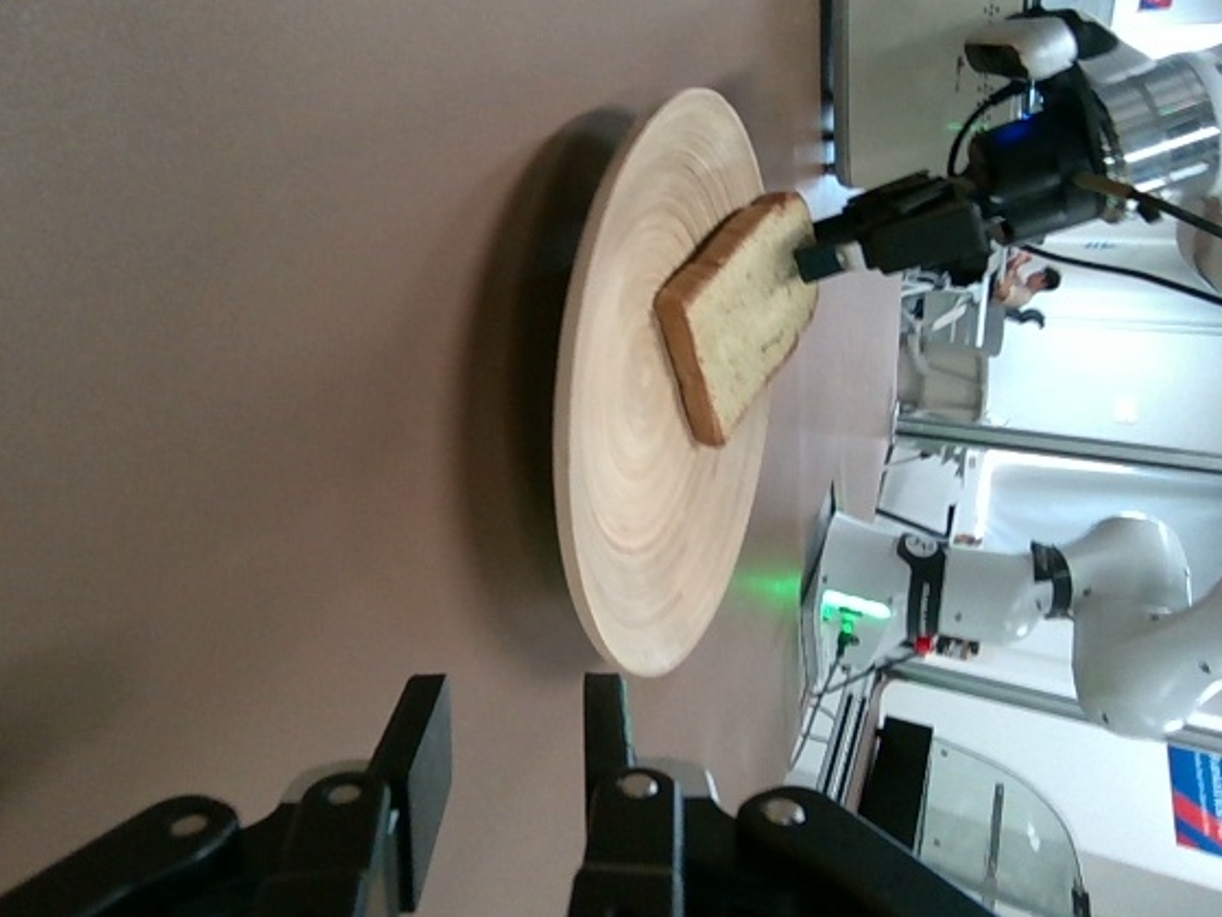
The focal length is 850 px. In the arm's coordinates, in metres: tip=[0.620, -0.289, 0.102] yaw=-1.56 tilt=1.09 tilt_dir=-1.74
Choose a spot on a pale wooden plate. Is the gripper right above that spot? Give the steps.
Pale wooden plate: at (655, 503)
Where the gripper would land: (141, 603)
Gap right in the picture ≈ 0.310 m
Gap up in the picture ≈ -0.078 m, ignoring height (the point only appears above the landing spot because of the viewpoint)
Picture right, in the arm's axes = (cos(yaw), sin(yaw)) = (cos(-1.56), sin(-1.56)) = (0.011, -1.000)
Picture up, in the arm's axes = (-sin(yaw), cos(yaw)) = (1.000, 0.011)
Move = gap right · picture right + gap up · picture up = 0.310 · (0.011, -1.000) + (-0.078) · (1.000, 0.011) = (-0.075, -0.311) m
New position = tip + move = (0.620, -0.289) + (-0.075, -0.311) = (0.545, -0.600) m
Distance to move = √((-0.075)² + (-0.311)²) = 0.320 m
Lined up (within 0.02 m)? 0.320 ≥ 0.02, so no
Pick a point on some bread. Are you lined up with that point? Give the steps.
Bread: at (732, 311)
Where the gripper would land: (141, 603)
Gap right in the picture ≈ 0.352 m
Gap up in the picture ≈ 0.029 m
Picture right, in the arm's axes = (cos(yaw), sin(yaw)) = (cos(-1.56), sin(-1.56)) = (0.011, -1.000)
Picture up, in the arm's axes = (-sin(yaw), cos(yaw)) = (1.000, 0.011)
Move = gap right · picture right + gap up · picture up = 0.352 · (0.011, -1.000) + 0.029 · (1.000, 0.011) = (0.033, -0.352) m
New position = tip + move = (0.620, -0.289) + (0.033, -0.352) = (0.653, -0.641) m
Distance to move = √(0.033² + (-0.352)²) = 0.354 m
Lined up (within 0.02 m)? 0.354 ≥ 0.02, so no
